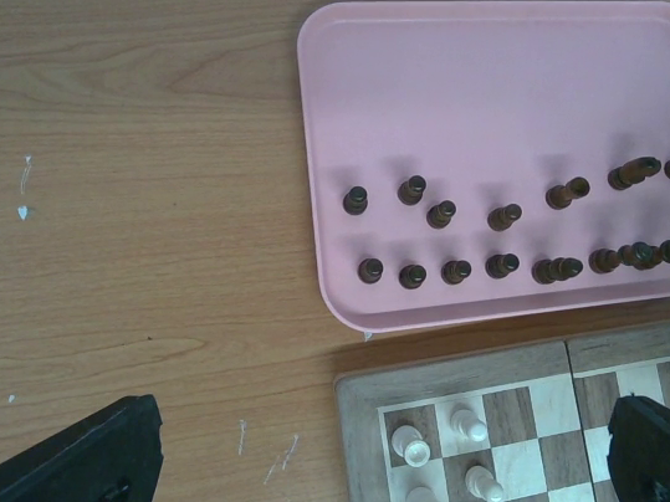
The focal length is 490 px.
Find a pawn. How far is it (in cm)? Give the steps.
Pixel: (479, 481)
Edge pixels: (468, 470), (499, 501)
Apparent span = √((499 − 468)² + (501 − 470)²) = 44 px
Physical span ≈ 2.5 cm
Depth = focal length × physical span ÷ apparent span = 490 × 2.5 ÷ 44 = 27.8 cm
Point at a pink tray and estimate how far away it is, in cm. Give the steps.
Pixel: (495, 100)
Edge pixels: (509, 1), (538, 311)
Apparent span = √((538 − 509)² + (311 − 1)²) = 311 px
Physical span ≈ 22.2 cm
Depth = focal length × physical span ÷ apparent span = 490 × 22.2 ÷ 311 = 35.0 cm
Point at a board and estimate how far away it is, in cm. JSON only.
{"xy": [545, 406], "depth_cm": 29.0}
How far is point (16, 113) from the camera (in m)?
0.293
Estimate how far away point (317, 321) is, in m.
0.300
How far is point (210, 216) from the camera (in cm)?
30.0
